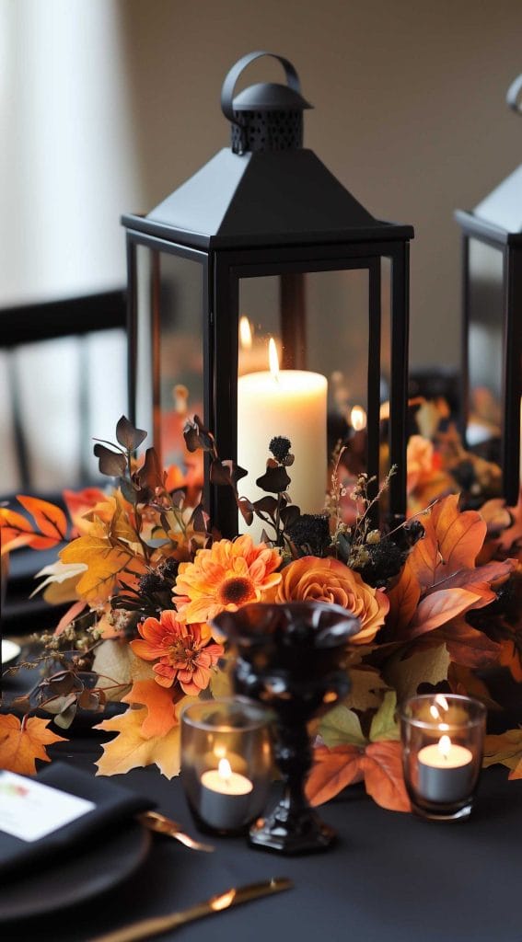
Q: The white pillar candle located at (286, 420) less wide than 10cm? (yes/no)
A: Yes.
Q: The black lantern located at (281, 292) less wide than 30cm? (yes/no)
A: Yes.
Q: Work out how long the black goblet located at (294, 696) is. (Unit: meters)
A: 0.153m.
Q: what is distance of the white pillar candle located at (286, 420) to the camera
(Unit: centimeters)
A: 139.3cm.
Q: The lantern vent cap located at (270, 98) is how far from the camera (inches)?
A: 55.7in.
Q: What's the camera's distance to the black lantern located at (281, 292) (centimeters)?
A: 138.2cm.
